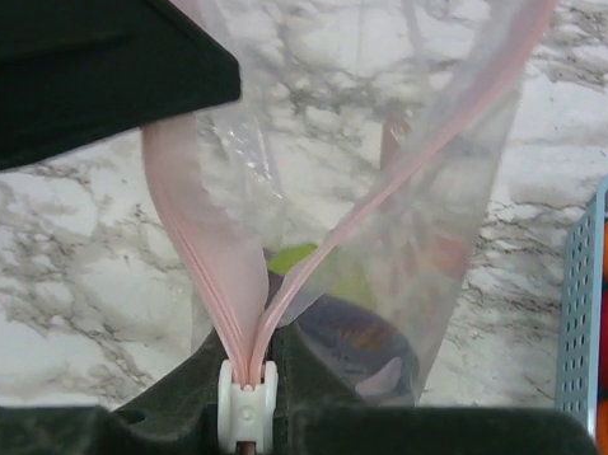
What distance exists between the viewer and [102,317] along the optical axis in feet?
1.465

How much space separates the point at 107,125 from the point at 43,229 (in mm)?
418

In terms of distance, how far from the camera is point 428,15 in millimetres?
542

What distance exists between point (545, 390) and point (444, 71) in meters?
0.326

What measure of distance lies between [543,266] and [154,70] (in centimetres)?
38.4

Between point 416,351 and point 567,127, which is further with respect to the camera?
point 567,127

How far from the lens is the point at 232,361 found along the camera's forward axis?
0.329ft

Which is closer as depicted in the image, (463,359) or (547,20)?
(463,359)

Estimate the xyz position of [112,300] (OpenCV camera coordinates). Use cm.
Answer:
(-17.8, 6.8, 45.2)

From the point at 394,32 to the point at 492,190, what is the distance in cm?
20.5

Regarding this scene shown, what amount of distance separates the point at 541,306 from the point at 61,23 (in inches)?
15.87

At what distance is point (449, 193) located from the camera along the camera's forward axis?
449mm

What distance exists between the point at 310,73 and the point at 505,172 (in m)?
0.215

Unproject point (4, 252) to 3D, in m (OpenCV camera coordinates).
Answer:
(-0.300, 0.025, 0.483)

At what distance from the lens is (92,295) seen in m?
0.455

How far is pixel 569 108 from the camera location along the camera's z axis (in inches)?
18.74

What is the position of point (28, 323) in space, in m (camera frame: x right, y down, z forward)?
(-0.260, 0.090, 0.452)

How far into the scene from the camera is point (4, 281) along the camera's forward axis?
1.543 ft

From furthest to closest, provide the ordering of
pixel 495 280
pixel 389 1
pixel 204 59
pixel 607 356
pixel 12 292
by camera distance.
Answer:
pixel 389 1 → pixel 12 292 → pixel 495 280 → pixel 607 356 → pixel 204 59

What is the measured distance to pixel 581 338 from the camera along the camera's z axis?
1.139ft

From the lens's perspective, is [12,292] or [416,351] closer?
[416,351]

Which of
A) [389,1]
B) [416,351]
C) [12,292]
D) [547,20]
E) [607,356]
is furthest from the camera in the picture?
[389,1]

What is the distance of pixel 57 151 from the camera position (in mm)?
118
